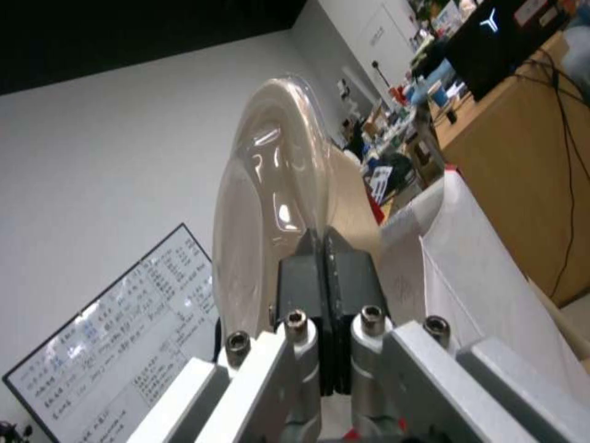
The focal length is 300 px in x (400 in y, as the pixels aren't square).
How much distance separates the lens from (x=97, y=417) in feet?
6.211

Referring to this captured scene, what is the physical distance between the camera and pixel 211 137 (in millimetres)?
3595

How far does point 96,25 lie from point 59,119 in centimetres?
93.8

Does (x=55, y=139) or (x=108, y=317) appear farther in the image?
(x=55, y=139)

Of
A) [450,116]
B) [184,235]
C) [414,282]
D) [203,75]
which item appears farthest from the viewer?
[203,75]

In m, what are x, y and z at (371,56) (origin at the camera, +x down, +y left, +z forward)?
(-2.096, -1.282, 4.969)

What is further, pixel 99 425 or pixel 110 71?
pixel 110 71

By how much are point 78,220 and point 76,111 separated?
35.56 inches

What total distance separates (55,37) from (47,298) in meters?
1.898

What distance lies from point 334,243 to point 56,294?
2601mm

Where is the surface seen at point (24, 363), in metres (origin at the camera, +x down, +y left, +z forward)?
(0.635, 1.643, 1.811)

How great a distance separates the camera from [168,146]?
3163mm

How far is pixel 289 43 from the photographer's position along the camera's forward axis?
588.9 cm

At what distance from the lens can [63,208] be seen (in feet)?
7.672

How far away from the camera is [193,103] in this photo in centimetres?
366.2

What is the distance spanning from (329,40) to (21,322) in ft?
16.832

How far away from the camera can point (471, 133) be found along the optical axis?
1.277 meters

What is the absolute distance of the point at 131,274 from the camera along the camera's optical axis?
7.802 feet

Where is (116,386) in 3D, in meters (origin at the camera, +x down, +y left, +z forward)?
(0.822, 1.204, 2.014)

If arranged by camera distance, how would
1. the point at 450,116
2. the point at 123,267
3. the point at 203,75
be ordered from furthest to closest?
the point at 203,75
the point at 123,267
the point at 450,116

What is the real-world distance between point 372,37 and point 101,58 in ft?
12.671

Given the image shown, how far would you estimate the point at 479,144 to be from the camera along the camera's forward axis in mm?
1274
